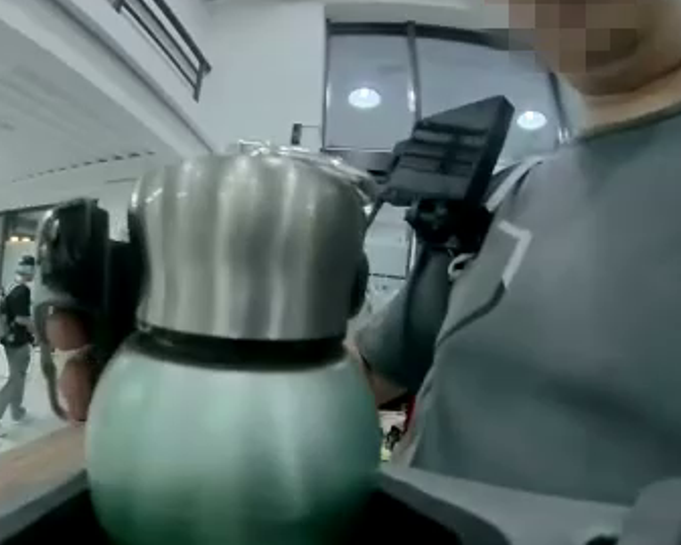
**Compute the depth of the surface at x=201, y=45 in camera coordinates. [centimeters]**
I'd say 292.5 cm.

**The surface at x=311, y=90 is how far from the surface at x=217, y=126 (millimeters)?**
Around 981 mm.

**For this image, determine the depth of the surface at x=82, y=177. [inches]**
Around 108.8 in.

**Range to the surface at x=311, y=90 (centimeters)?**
I'd estimate 290.0 cm.

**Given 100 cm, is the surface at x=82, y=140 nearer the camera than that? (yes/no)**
No.

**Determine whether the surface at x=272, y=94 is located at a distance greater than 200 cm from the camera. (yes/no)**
Yes.

